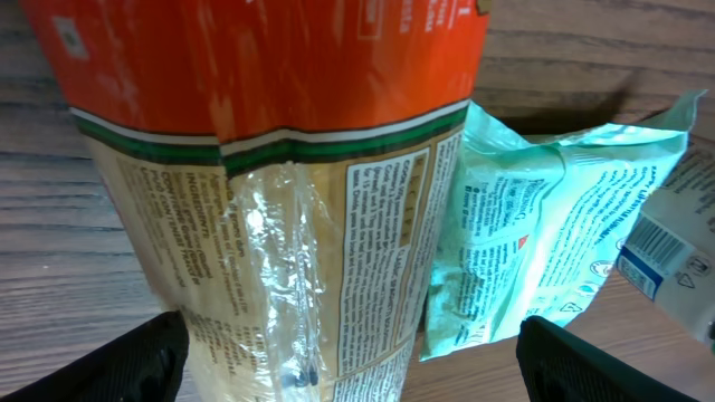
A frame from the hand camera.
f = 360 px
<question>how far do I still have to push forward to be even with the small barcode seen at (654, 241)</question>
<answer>About 3.1 cm.</answer>
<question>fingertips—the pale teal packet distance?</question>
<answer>About 7.0 cm.</answer>
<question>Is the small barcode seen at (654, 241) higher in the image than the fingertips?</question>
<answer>Yes.</answer>
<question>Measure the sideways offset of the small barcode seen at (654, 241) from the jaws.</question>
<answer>Right: 9.9 cm.</answer>
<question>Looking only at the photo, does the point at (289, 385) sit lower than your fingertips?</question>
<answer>Yes.</answer>
